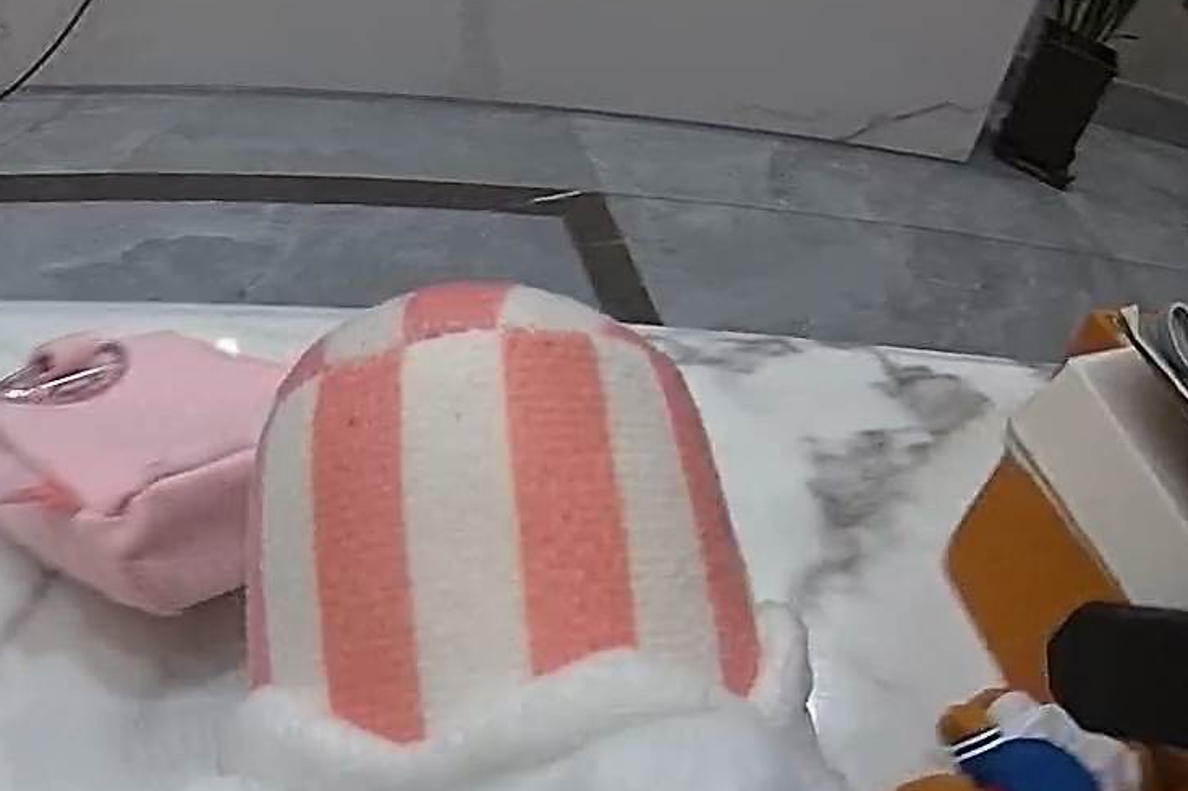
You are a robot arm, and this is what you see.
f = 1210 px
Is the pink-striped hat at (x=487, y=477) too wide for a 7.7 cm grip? no
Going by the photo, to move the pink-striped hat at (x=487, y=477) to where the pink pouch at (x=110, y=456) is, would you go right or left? left
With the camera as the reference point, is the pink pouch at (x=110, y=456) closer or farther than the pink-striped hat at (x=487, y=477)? farther
